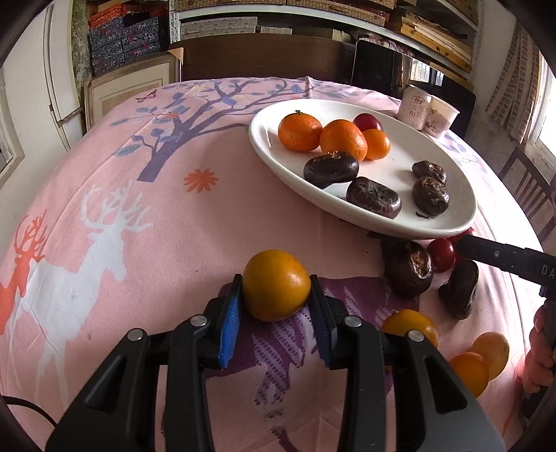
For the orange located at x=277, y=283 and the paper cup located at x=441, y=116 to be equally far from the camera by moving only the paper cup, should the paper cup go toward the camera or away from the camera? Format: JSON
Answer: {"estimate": "toward the camera"}
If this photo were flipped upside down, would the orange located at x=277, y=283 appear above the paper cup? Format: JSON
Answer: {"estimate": "yes"}
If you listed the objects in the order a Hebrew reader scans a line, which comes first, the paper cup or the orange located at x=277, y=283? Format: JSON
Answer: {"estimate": "the paper cup"}
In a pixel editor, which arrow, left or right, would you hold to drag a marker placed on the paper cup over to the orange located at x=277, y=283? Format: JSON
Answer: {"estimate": "left"}
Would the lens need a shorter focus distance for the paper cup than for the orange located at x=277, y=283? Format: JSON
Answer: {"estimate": "no"}
